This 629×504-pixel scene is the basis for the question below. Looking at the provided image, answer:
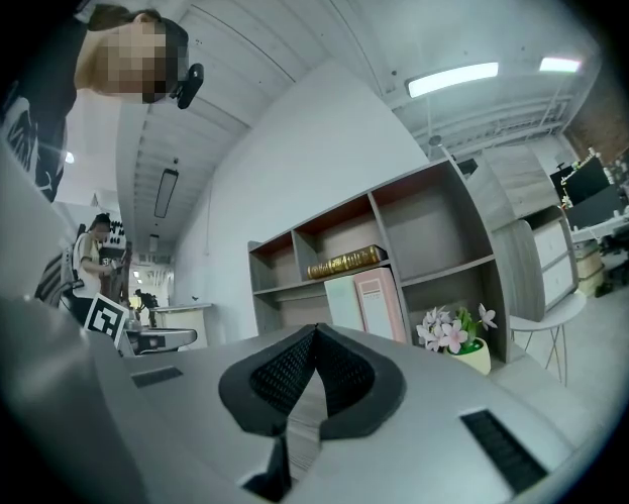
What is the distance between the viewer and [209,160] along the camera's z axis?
167.7 centimetres

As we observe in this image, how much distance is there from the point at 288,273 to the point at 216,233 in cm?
111.5

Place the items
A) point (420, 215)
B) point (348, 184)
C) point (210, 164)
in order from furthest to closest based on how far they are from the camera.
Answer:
point (210, 164), point (348, 184), point (420, 215)

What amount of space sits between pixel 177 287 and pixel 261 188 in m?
3.33

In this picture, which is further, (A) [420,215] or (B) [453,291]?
(A) [420,215]

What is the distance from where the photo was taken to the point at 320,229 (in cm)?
63.1

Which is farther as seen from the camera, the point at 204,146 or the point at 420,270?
the point at 204,146

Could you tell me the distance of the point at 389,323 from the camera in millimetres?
249

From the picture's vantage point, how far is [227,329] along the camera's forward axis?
1110 millimetres

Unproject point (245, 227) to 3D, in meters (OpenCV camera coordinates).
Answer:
(-0.499, -0.175, 1.048)

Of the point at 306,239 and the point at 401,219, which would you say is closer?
the point at 401,219

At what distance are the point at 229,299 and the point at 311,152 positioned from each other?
1202mm

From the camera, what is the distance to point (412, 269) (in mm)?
442

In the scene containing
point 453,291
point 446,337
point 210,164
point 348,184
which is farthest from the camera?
point 210,164

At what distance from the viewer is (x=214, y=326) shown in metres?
1.28

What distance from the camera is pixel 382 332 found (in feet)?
0.83

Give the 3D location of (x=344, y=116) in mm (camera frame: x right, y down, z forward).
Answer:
(163, -735, 656)

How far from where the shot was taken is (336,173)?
2.142ft

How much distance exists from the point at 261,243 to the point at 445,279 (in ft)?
2.36

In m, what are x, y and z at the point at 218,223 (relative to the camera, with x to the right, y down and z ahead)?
(-0.970, -0.284, 1.385)

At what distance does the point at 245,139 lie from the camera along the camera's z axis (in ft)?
4.38

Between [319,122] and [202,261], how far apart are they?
1834mm

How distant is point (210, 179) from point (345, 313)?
2527 mm
